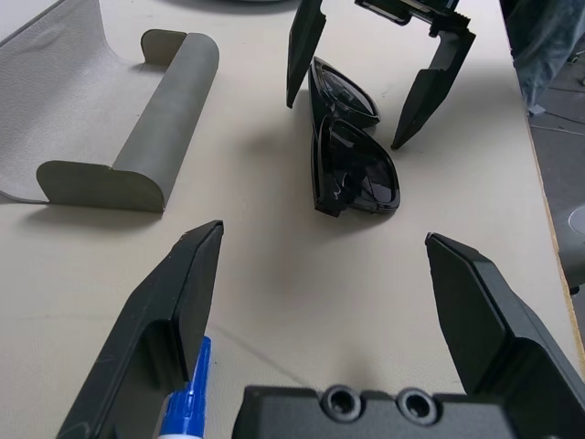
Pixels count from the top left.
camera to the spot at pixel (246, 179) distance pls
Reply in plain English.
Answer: I'd estimate 20.4 cm.
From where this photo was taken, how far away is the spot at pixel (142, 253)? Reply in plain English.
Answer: About 16.3 cm.
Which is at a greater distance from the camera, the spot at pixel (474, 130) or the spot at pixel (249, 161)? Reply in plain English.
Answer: The spot at pixel (474, 130), by depth.
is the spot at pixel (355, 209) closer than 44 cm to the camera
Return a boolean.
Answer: true
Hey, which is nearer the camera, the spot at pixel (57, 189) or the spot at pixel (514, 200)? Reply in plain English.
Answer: the spot at pixel (57, 189)
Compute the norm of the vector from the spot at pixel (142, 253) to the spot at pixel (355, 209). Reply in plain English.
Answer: Close to 10.9 cm.
